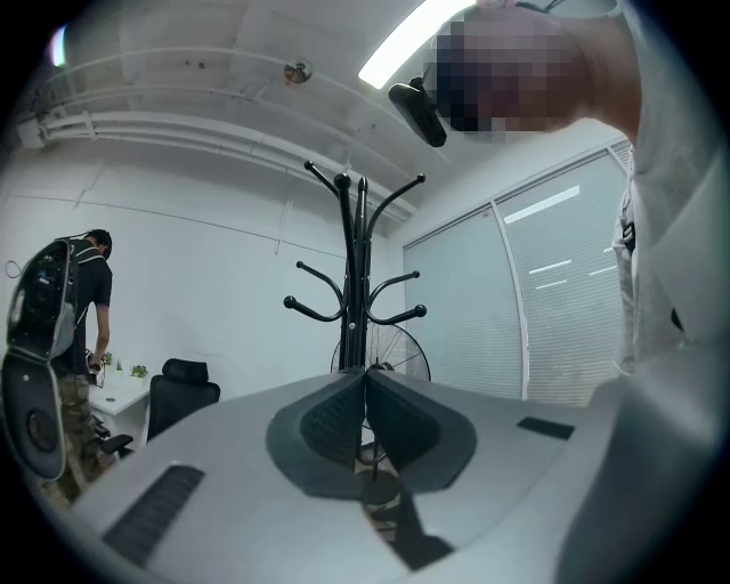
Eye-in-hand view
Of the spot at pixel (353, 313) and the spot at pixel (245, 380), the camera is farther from the spot at pixel (245, 380).
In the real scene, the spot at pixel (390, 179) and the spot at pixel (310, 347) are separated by 2.3 meters, point to point.
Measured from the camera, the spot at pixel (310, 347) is 1.5 meters away.
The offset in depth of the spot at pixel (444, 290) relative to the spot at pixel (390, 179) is -0.6 meters.
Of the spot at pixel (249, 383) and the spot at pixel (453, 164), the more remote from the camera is the spot at pixel (453, 164).
